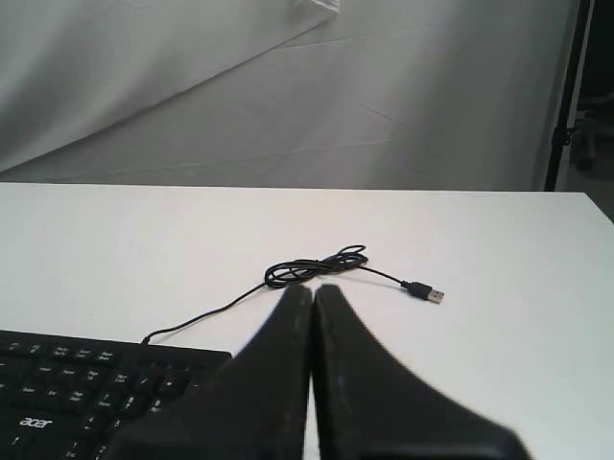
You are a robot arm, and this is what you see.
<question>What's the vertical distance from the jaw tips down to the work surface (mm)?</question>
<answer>198</answer>
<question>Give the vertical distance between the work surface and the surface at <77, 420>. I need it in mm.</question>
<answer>22</answer>
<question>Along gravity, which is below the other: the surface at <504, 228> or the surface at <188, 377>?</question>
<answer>surface at <504, 228></answer>
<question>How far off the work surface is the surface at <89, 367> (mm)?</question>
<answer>23</answer>
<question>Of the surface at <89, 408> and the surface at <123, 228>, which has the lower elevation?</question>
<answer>surface at <123, 228></answer>
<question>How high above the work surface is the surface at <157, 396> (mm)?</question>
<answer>22</answer>
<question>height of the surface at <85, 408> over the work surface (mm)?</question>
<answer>22</answer>
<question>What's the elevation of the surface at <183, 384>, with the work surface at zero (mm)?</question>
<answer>21</answer>
